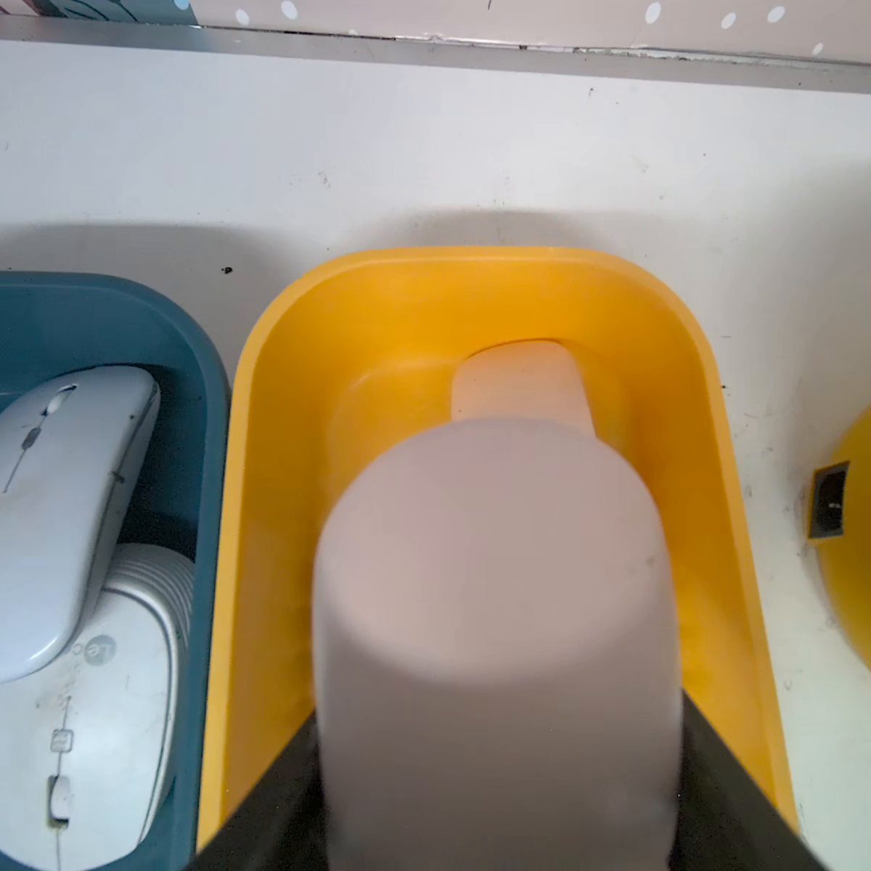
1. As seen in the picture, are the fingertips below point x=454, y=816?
No.
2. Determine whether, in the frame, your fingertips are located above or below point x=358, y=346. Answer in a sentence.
The fingertips appear below point x=358, y=346 in the frame.
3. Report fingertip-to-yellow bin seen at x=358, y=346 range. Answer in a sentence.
The gap between the jaw tips and the yellow bin seen at x=358, y=346 is about 15cm.
